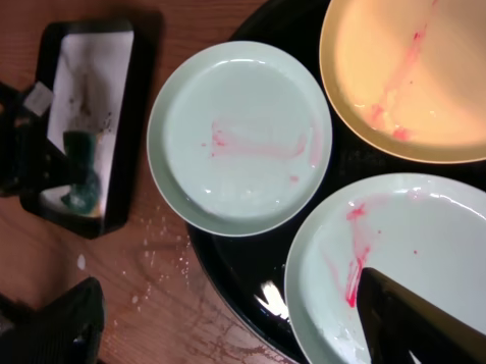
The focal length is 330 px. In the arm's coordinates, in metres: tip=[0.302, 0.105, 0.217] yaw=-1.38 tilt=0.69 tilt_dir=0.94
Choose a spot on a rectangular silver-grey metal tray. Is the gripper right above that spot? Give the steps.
Rectangular silver-grey metal tray: at (93, 94)
Going straight down, the gripper lands at: (346, 233)
Gap right in the picture ≈ -0.322 m
Gap up in the picture ≈ 0.169 m
Picture right, in the arm's axes = (cos(yaw), sin(yaw)) = (cos(-1.38), sin(-1.38)) = (0.190, -0.982)
Picture up, in the arm's axes = (-sin(yaw), cos(yaw)) = (0.982, 0.190)
Move = gap right × picture right + gap up × picture up = -0.322 × (0.190, -0.982) + 0.169 × (0.982, 0.190) = (0.105, 0.348) m
Target = tip + move = (0.302, 0.105) + (0.105, 0.348) = (0.407, 0.453) m
Length of the move = √(0.105² + 0.348²) = 0.363 m
Lined up (within 0.02 m)? 0.363 ≥ 0.02, so no
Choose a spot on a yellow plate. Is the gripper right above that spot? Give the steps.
Yellow plate: at (429, 72)
Going straight down, the gripper lands at: (346, 233)
Gap right in the picture ≈ 0.064 m
Gap up in the picture ≈ 0.125 m
Picture right, in the arm's axes = (cos(yaw), sin(yaw)) = (cos(-1.38), sin(-1.38)) = (0.190, -0.982)
Picture up, in the arm's axes = (-sin(yaw), cos(yaw)) = (0.982, 0.190)
Move = gap right × picture right + gap up × picture up = 0.064 × (0.190, -0.982) + 0.125 × (0.982, 0.190) = (0.135, -0.039) m
Target = tip + move = (0.302, 0.105) + (0.135, -0.039) = (0.437, 0.066) m
Length of the move = √(0.135² + (-0.039)²) = 0.141 m
Lined up (within 0.02 m)? 0.141 ≥ 0.02, so no
